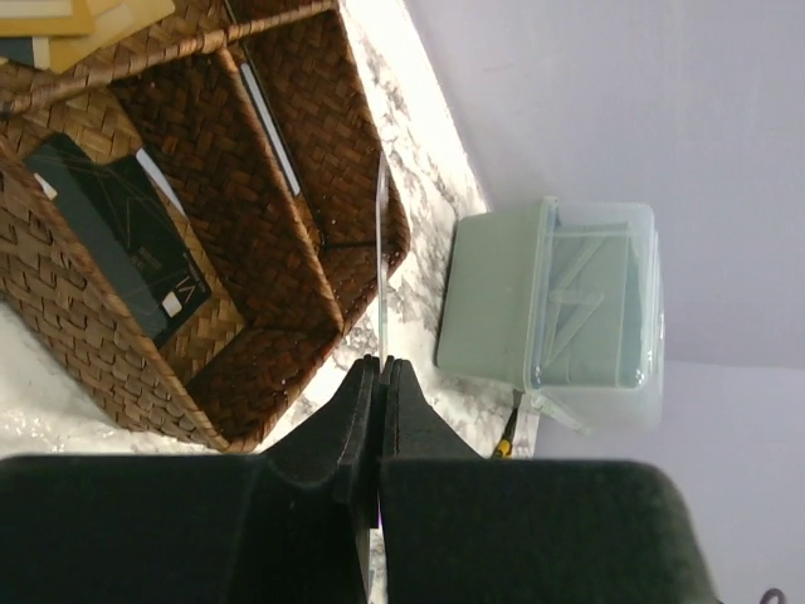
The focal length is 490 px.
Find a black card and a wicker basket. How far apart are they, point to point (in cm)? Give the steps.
Black card: at (110, 204), depth ~ 23.4 cm
Wicker basket: at (286, 258), depth ~ 25.9 cm
Gap across the image ~ 8.2 cm
Depth gap = 25.9 - 23.4 = 2.5 cm
Distance = sqrt(gap across the image**2 + depth gap**2) = sqrt(8.2**2 + 2.5**2) = 8.6 cm
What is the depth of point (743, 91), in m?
0.462
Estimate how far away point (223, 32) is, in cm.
19.6
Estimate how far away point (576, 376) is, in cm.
46.6
